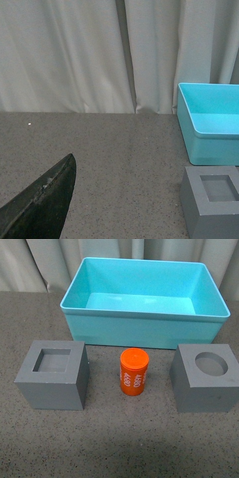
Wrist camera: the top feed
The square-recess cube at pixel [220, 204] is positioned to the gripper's right.
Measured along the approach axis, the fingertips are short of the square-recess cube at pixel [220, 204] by 10.8 centimeters.
